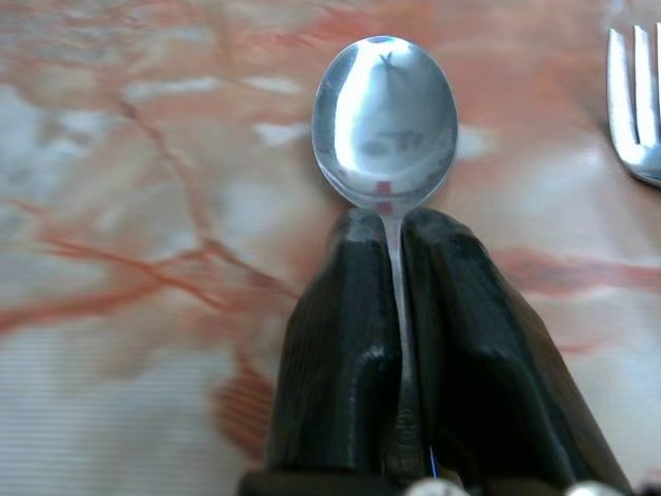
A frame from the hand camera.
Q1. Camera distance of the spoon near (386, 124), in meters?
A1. Roughly 0.13 m

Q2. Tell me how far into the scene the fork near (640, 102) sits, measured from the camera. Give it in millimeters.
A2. Roughly 123 mm

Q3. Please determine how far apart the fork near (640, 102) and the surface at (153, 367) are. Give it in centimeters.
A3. Roughly 15 cm

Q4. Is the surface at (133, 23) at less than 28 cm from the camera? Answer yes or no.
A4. Yes

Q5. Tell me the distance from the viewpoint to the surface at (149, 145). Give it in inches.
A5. Roughly 5 in

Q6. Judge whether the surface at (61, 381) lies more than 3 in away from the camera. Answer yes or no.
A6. Yes

